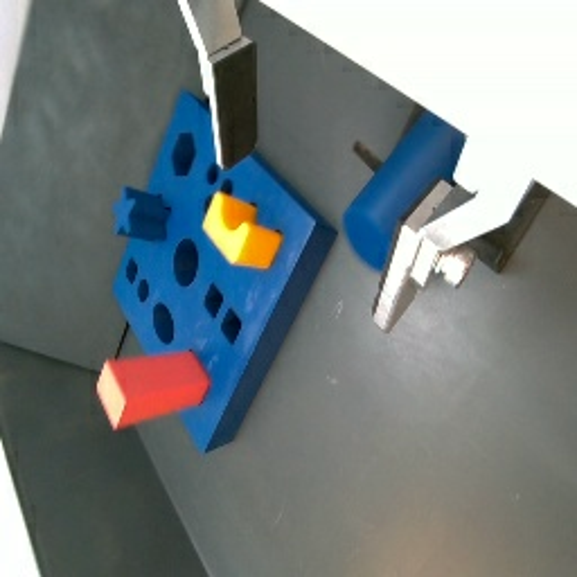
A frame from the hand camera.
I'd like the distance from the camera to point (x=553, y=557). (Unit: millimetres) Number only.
259
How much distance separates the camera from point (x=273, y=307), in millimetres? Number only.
341
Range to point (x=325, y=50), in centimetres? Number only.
37.5
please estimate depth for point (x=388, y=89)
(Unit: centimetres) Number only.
33.7
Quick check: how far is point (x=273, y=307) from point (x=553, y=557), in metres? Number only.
0.262
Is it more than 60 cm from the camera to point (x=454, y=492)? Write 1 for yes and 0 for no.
0
